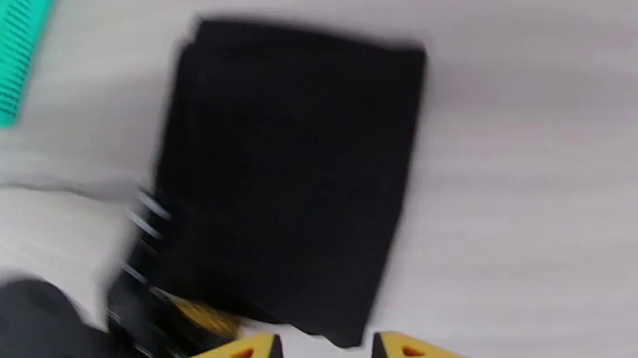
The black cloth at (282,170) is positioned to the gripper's left.
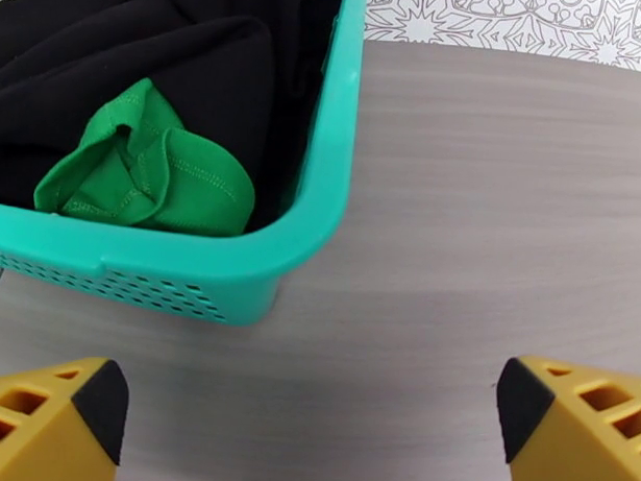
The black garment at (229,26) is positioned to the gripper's left.
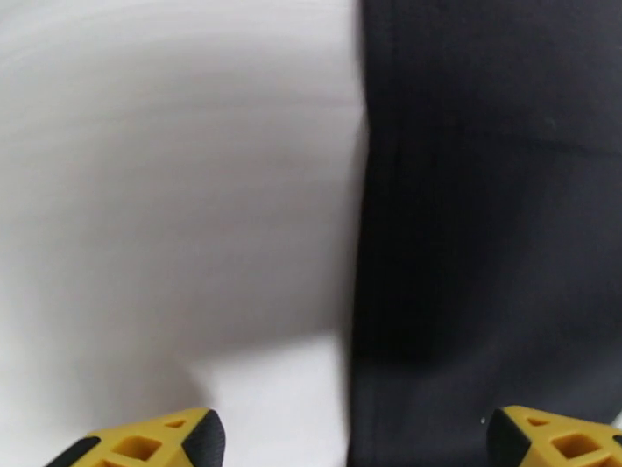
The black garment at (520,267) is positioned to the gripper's right.
